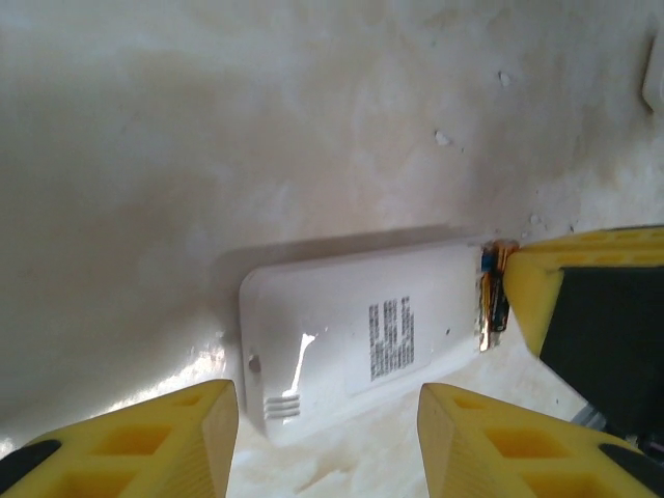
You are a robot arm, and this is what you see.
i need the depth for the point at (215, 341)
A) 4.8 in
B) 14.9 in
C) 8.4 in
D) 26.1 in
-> A
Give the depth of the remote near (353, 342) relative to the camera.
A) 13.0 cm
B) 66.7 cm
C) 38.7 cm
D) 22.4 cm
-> A
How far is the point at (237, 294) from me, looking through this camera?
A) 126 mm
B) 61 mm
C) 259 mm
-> A
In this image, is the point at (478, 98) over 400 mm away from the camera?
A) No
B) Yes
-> A
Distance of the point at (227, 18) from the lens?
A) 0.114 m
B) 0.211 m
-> A
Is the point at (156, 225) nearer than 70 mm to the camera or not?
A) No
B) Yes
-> A
